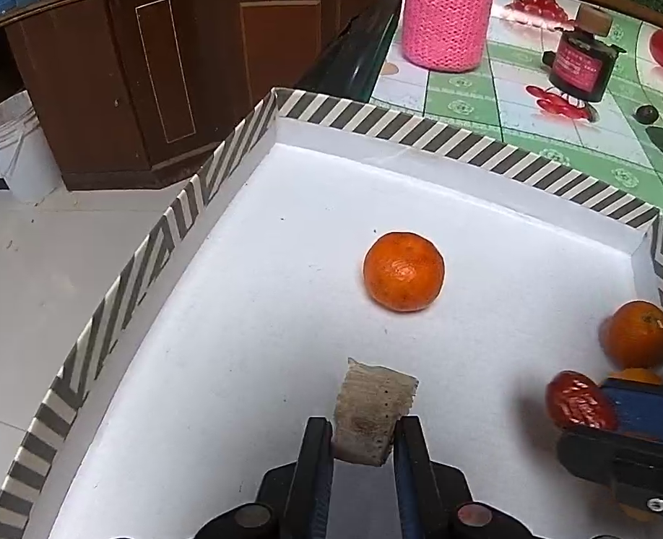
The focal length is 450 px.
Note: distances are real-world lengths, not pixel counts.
Question: Work out how far point (x=76, y=73) is from point (x=591, y=477).
Answer: 1472 mm or so.

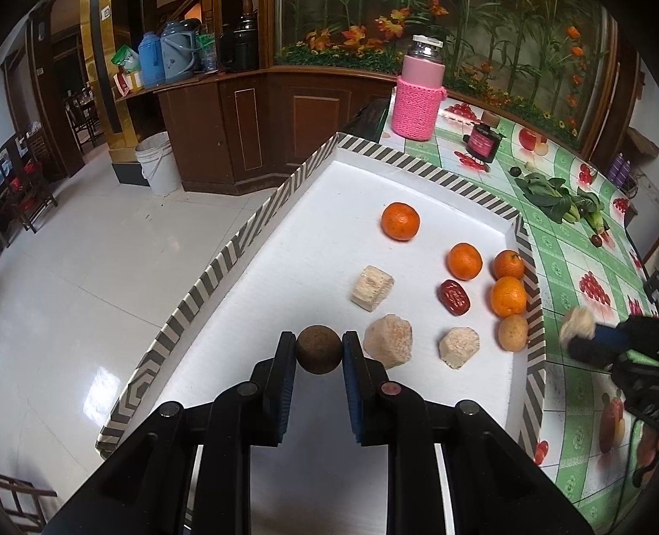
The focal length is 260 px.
Question: Work out how far point (x=307, y=416) is from point (x=442, y=318).
Answer: 115 mm or so.

